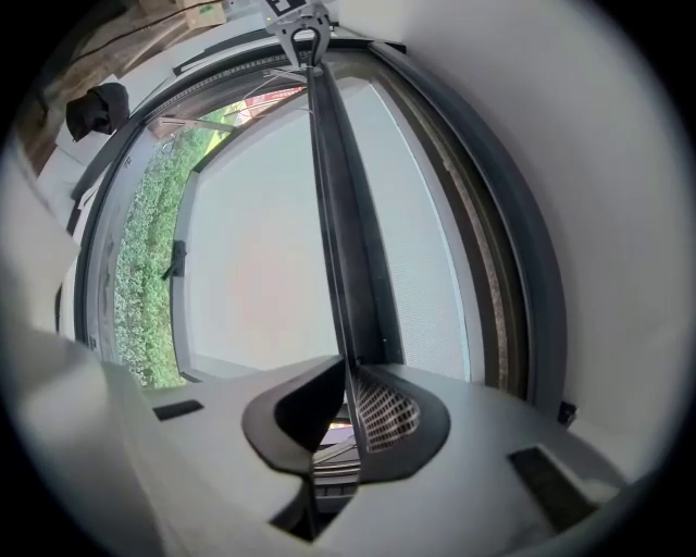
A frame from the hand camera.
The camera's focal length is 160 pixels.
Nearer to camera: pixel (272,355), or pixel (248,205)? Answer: pixel (272,355)
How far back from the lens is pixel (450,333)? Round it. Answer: 22 centimeters
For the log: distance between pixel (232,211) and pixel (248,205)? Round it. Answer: 7 centimeters
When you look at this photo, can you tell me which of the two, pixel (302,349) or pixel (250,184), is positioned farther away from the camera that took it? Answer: pixel (250,184)
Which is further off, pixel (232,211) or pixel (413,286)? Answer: pixel (232,211)
